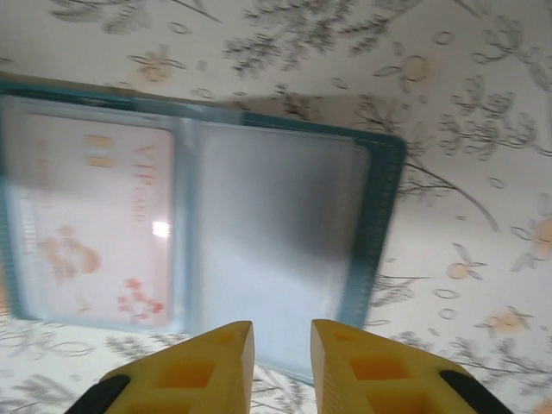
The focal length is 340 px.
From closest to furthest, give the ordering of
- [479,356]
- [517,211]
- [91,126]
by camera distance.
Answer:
[91,126], [517,211], [479,356]

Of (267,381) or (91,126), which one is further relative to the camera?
(267,381)

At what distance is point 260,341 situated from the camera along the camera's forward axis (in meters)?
0.14

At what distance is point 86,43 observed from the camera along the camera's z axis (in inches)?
4.75

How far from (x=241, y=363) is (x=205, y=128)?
0.08 metres

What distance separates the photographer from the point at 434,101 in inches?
5.01

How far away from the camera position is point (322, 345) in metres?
0.07

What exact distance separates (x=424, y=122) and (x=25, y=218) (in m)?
0.16

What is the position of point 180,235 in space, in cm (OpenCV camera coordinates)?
(-3.9, 1.2, 13.4)

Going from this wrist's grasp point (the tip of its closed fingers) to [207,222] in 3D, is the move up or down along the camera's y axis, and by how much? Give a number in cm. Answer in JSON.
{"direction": "up", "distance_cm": 2.9}

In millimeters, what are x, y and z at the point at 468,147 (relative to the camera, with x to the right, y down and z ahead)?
(76, -24, 133)

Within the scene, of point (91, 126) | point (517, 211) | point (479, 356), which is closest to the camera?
point (91, 126)

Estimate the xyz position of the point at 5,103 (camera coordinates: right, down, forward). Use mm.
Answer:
(-101, -38, 123)

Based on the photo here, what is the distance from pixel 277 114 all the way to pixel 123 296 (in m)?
0.10

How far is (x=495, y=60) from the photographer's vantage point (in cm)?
12.3

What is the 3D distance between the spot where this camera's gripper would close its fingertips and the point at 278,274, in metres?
0.04

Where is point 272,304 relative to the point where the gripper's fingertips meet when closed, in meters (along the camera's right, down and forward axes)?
(-0.004, 0.003, 0.040)

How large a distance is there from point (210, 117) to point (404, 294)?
0.12m

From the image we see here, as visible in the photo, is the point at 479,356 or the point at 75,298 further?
the point at 479,356

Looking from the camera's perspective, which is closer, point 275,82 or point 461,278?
point 275,82

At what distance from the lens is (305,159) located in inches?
4.44

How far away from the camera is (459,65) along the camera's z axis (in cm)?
12.3

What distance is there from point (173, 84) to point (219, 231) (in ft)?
0.19

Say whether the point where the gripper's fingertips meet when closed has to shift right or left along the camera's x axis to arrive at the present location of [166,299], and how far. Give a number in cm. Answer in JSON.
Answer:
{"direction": "left", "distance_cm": 4.9}

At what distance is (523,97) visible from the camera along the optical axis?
127 mm

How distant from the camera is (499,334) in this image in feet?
0.53

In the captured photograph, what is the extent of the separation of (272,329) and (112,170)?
0.288 feet
